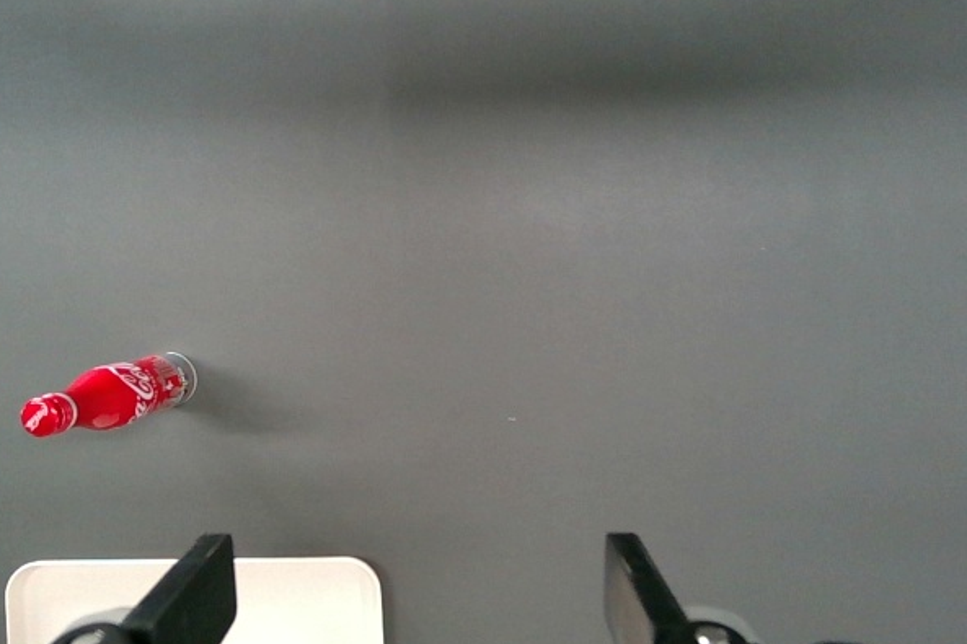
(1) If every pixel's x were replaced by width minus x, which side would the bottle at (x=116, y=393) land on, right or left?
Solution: right
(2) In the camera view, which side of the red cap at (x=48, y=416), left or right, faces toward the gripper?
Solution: right
